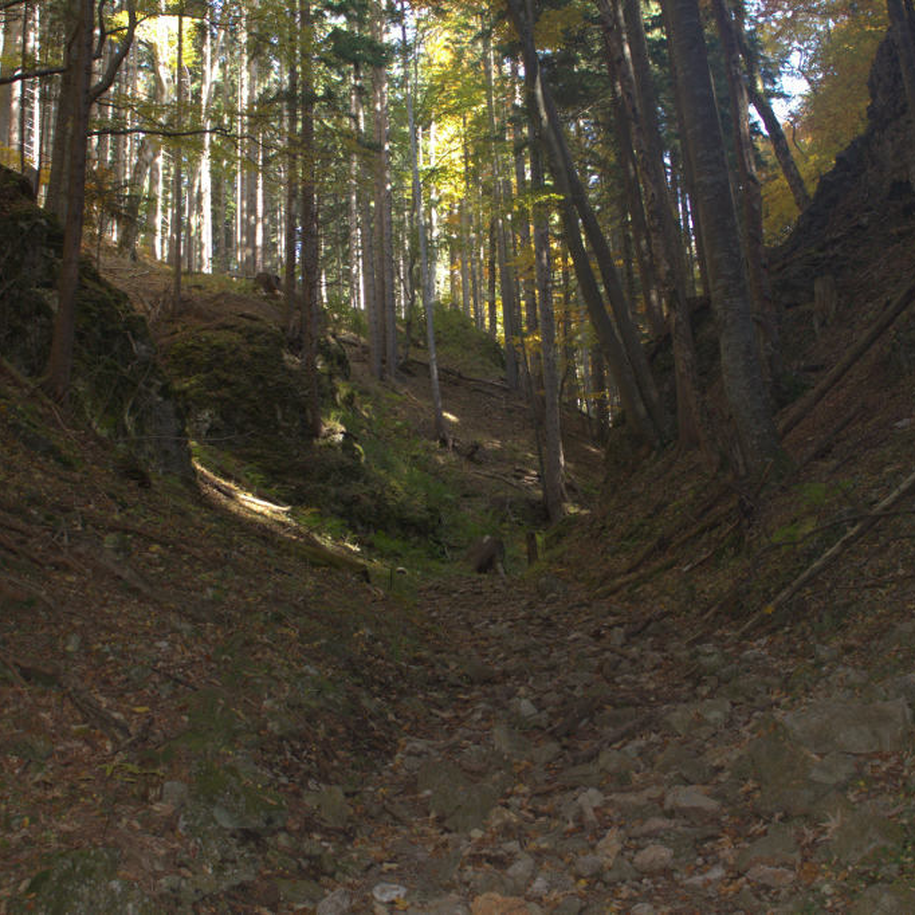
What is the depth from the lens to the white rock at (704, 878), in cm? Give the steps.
Opposite edges: (684, 886), (724, 867)
Physical span across the line of sight ≈ 20.3 cm
Span in the image = √((724 − 684)² + (886 − 867)²) = 44 px
Focal length ≈ 800 px
Distance = focal length × physical span ÷ span in the image = 800 × 20.3 ÷ 44 = 369.1 cm
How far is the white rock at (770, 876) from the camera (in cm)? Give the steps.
Opposite edges: (744, 873), (794, 880)
Physical span across the line of sight ≈ 22.2 cm
Span in the image = √((794 − 744)² + (880 − 873)²) = 50 px
Distance = focal length × physical span ÷ span in the image = 800 × 22.2 ÷ 50 = 355.2 cm
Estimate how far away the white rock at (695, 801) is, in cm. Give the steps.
Opposite edges: (667, 795), (720, 814)
Physical span across the line of sight ≈ 30.3 cm
Span in the image = √((720 − 667)² + (814 − 795)²) = 56 px
Distance = focal length × physical span ÷ span in the image = 800 × 30.3 ÷ 56 = 432.9 cm
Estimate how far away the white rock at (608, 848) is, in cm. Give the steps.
Opposite edges: (624, 832), (603, 867)
Physical span across the line of sight ≈ 20.8 cm
Span in the image = √((624 − 603)² + (867 − 832)²) = 41 px
Distance = focal length × physical span ÷ span in the image = 800 × 20.8 ÷ 41 = 405.9 cm
